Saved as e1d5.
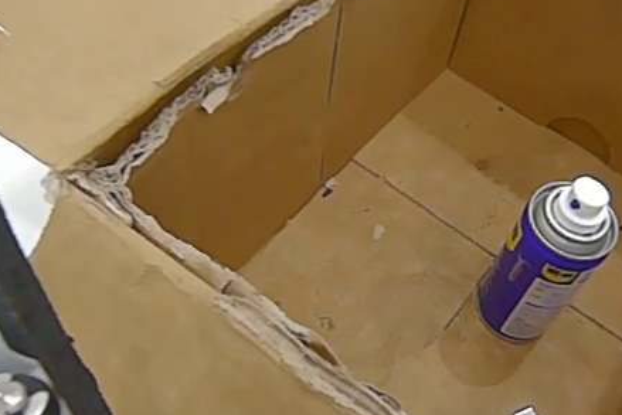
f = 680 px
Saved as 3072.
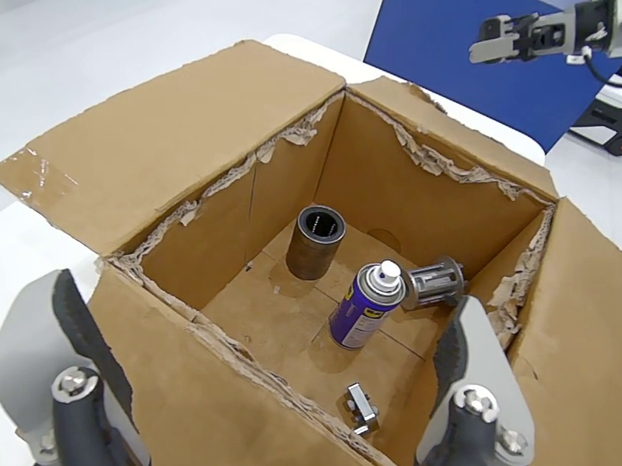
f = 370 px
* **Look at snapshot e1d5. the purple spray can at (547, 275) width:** 41 millimeters
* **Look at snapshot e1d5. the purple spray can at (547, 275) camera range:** 320 millimeters
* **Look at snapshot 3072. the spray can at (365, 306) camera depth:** 314 millimeters
